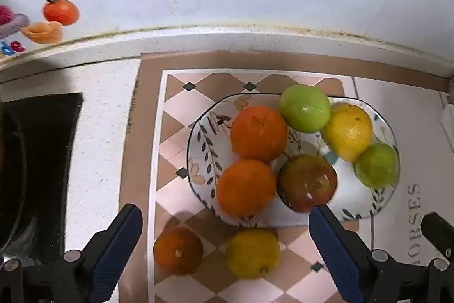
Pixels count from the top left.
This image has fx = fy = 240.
What's the camera's distance to the yellow citrus? In centimetres, please. Return JSON. Answer: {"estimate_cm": 24.2}
Please work out how wide the red apple is. In centimetres, please. Return JSON. Answer: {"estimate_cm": 6.1}
Q: distance between the yellow lemon seen at (253, 252) and the leaf-patterned plate seen at (203, 144)? In centimetres, please. Return JSON. Answer: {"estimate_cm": 13.5}
What's the depth of the leaf-patterned plate in this frame? In centimetres, please. Return JSON. Answer: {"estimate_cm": 28.3}
